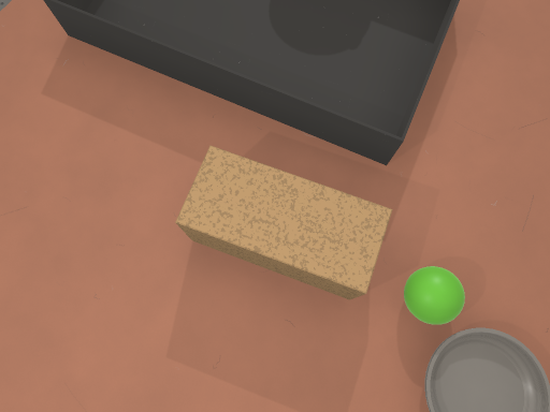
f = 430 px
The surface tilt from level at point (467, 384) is 0°.
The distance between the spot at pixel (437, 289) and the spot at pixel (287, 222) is 10.8 centimeters.
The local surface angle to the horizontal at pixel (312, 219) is 0°.
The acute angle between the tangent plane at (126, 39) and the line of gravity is 0°.
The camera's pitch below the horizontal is 74°.
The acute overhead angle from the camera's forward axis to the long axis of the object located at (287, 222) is 70°.
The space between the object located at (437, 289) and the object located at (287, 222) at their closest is 3.1 centimeters.
